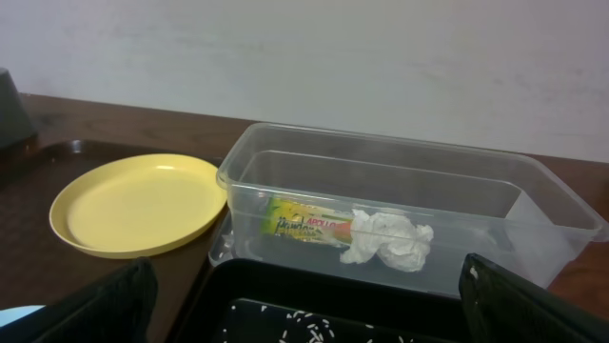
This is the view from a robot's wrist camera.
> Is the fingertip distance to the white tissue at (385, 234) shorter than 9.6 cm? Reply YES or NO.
NO
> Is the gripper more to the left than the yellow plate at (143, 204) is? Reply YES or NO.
NO
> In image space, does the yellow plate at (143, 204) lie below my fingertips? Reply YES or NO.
NO
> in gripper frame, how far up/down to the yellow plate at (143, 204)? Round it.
12 cm down
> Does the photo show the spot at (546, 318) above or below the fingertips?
Below
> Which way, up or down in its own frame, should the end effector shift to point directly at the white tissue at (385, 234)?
Down
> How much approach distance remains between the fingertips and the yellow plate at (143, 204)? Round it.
About 24 cm
